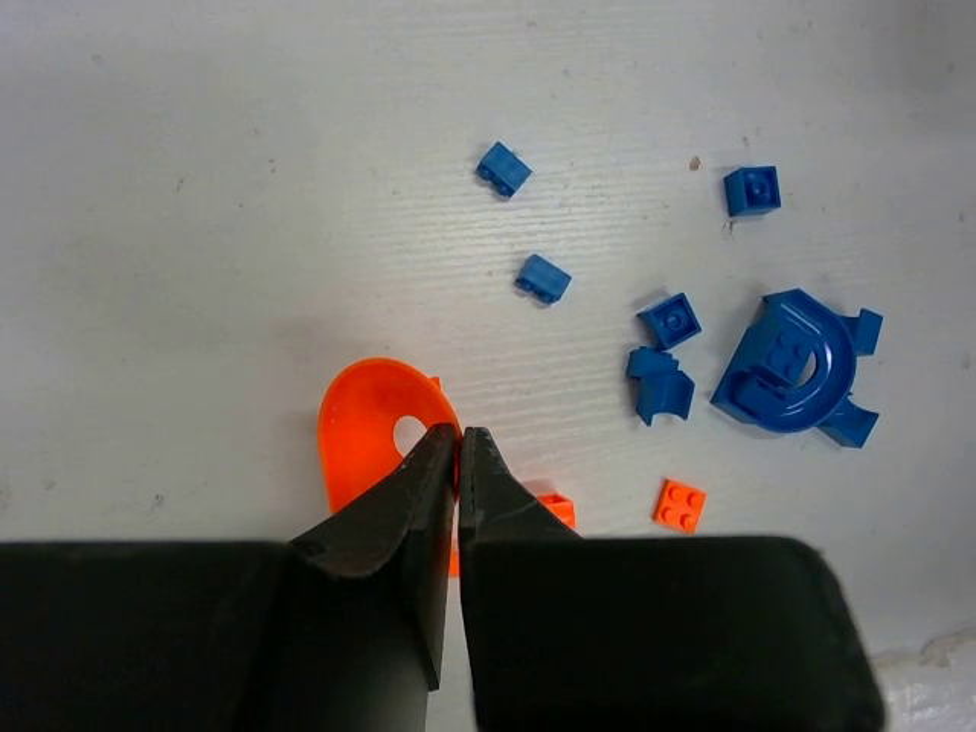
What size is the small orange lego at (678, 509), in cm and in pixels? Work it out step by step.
Actual span: about 1.6 cm
Edge pixels: (672, 526), (687, 485)
Span in pixels = sqrt((687 - 672)^2 + (526 - 485)^2) = 44 px
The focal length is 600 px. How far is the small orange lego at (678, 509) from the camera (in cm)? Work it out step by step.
Distance from the camera = focal length * actual span / span in pixels = 600 * 1.6 / 44 = 21.8 cm
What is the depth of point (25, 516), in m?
0.175
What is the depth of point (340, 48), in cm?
19.8
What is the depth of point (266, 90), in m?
0.193
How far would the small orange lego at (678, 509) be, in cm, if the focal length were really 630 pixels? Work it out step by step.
Distance from the camera = focal length * actual span / span in pixels = 630 * 1.6 / 44 = 22.9 cm
